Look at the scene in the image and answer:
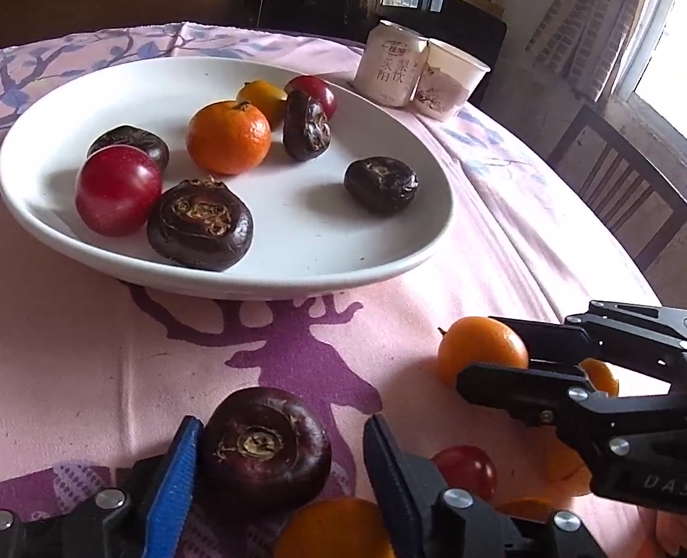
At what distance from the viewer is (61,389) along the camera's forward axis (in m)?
0.105

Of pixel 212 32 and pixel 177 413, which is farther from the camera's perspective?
pixel 212 32

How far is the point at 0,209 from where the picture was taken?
14.2 centimetres

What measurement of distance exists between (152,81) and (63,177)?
0.414ft

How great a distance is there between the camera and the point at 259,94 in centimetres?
22.0

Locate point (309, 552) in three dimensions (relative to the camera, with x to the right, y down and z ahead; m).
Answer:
(-0.006, 0.070, 0.081)

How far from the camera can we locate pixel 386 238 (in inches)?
7.92

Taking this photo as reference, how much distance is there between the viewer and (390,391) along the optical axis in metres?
0.155

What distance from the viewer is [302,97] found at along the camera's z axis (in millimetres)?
217

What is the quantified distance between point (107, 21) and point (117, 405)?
3.587 feet

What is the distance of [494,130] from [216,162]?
38.6 centimetres

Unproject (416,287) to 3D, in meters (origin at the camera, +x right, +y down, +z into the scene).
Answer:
(0.039, 0.004, 0.203)

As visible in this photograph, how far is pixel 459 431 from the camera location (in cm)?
15.3

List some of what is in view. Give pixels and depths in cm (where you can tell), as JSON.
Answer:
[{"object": "orange mandarin", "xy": [228, 137], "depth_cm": 18.0}, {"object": "white plate", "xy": [49, 213]}, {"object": "dark water chestnut", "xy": [266, 451]}, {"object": "chair", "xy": [615, 194]}]

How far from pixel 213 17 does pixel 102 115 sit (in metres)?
0.937

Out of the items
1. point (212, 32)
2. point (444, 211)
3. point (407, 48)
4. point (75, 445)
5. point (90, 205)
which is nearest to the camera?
point (75, 445)

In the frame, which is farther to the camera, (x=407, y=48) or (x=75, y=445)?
(x=407, y=48)

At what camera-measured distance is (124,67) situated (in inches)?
8.73
